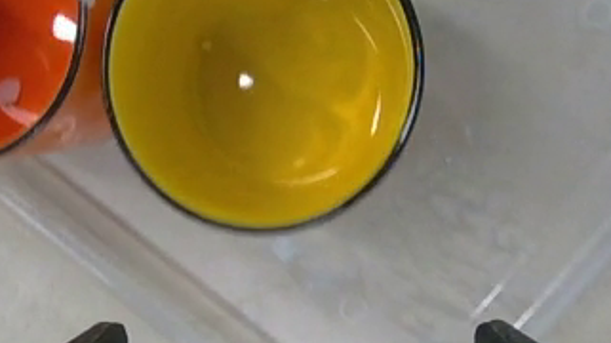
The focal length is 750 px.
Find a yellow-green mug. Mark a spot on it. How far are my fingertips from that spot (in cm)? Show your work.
Where the fingertips would meet: pixel (300, 335), depth ≈ 15.0 cm
Yellow-green mug: pixel (265, 54), depth ≈ 27.9 cm
Forward = object depth − fingertip depth = 27.9 − 15.0 = 12.9 cm
Right of the fingertips ≈ -1.4 cm
Down from the fingertips ≈ -9.1 cm
Total distance = √(forward² + right² + down²) = √(12.9² + (-1.4)² + (-9.1)²) = 15.8 cm
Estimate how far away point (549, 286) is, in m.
0.29
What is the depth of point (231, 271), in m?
0.30
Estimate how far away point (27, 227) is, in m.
0.31
